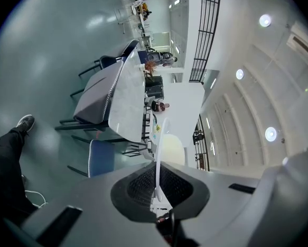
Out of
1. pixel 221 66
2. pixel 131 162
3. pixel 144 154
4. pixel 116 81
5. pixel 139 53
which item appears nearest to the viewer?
pixel 116 81

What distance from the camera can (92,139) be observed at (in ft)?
3.324

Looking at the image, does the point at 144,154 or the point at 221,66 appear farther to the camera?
the point at 221,66

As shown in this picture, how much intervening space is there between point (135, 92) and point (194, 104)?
4011 millimetres

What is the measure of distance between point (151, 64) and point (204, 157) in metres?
5.535

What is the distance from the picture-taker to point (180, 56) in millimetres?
3987

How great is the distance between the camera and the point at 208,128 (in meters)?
6.824

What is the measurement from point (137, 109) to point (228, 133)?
6.941m

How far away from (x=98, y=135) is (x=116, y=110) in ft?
3.179

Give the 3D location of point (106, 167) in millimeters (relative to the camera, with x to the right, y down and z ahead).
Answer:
(-497, 458, 708)

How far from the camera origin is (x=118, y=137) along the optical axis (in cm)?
171.4

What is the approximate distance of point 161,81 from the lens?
12.758ft

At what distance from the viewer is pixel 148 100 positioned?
2.183 metres

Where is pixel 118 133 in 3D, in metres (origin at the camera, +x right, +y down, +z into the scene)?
(-0.237, 0.064, 0.509)

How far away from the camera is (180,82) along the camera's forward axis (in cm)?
491.8

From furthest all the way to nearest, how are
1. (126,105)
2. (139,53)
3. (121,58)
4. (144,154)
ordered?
1. (144,154)
2. (139,53)
3. (121,58)
4. (126,105)

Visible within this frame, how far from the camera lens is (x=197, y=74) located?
13.900ft

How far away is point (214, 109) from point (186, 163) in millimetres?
5547

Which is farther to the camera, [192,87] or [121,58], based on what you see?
[192,87]

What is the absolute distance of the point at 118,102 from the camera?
51.2cm

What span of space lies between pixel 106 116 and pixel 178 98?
14.179ft

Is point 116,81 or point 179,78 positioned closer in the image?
point 116,81

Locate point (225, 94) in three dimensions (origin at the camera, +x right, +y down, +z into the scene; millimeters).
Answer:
(5619, -2234, 4741)
